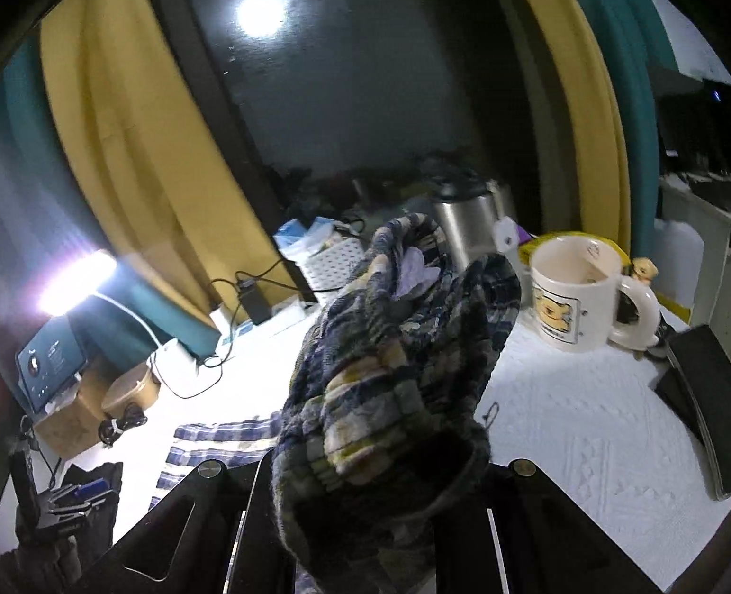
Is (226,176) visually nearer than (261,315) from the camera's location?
Yes

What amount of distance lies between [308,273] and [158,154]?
12.81 inches

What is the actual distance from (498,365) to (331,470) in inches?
9.82

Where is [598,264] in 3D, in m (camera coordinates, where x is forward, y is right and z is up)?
(0.232, 0.240, 0.038)

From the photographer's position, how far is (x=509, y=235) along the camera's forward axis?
0.25 metres

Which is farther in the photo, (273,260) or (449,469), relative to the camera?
(273,260)

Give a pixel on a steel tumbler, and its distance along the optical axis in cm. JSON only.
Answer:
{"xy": [464, 227], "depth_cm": 27.2}

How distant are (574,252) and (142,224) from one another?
616 mm

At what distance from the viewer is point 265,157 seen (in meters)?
0.44

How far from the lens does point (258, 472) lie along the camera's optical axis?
0.07 metres

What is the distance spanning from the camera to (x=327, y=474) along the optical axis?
0.201 feet

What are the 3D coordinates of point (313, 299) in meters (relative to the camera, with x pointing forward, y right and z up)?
(0.544, -0.096, -0.004)

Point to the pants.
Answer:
(391, 369)

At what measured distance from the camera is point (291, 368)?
0.40m

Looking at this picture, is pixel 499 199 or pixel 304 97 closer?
pixel 499 199

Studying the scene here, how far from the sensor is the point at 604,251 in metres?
0.22

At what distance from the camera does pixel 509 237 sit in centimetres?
25.4

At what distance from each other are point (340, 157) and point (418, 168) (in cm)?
14.3

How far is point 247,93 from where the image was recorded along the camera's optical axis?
0.39 meters
